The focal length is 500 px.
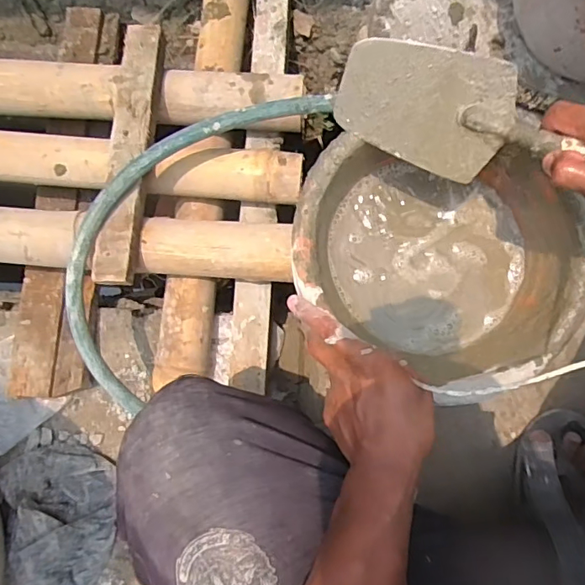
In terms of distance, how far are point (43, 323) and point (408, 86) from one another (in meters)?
0.550

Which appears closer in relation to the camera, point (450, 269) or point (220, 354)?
point (450, 269)

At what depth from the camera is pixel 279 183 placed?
61.8 centimetres

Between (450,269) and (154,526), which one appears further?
(450,269)

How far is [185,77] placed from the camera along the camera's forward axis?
0.633 m

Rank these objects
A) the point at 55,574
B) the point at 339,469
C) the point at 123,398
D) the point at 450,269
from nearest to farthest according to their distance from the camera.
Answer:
the point at 339,469 < the point at 450,269 < the point at 123,398 < the point at 55,574

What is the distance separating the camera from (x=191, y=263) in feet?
1.956

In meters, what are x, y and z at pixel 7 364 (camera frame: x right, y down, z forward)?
(-0.406, 0.102, 0.708)

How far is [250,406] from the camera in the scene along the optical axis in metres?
0.401

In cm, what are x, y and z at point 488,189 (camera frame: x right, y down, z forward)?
(19.6, -10.3, 49.7)

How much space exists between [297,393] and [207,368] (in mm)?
130

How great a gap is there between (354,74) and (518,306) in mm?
266

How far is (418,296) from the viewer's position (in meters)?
0.500

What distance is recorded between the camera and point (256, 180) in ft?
2.021

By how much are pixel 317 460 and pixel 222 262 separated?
285 mm

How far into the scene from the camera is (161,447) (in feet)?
1.216

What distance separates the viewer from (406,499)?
1.119 ft

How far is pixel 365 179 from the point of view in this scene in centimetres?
50.1

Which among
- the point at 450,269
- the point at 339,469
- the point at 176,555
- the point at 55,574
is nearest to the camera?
the point at 176,555

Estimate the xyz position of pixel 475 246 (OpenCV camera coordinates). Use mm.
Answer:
(183, -46, 499)

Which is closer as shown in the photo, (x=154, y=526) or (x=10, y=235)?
(x=154, y=526)

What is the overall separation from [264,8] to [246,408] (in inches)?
23.99

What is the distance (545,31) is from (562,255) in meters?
0.250
